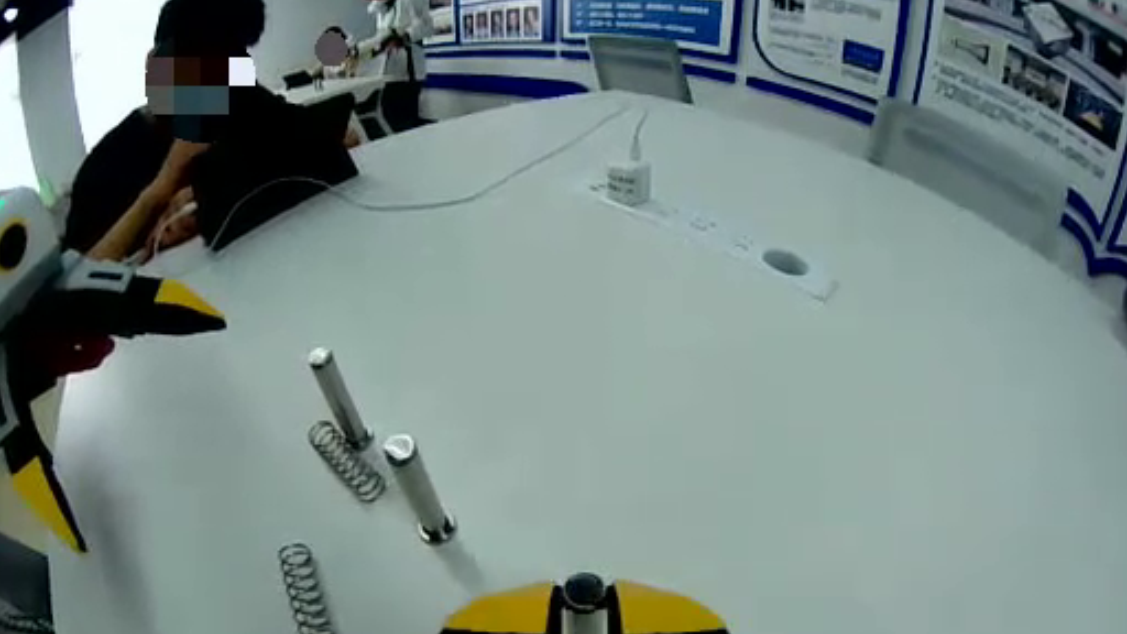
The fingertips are 0.047 metres off the work surface.
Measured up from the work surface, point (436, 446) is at 0.000 metres.
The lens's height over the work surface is 0.177 metres.
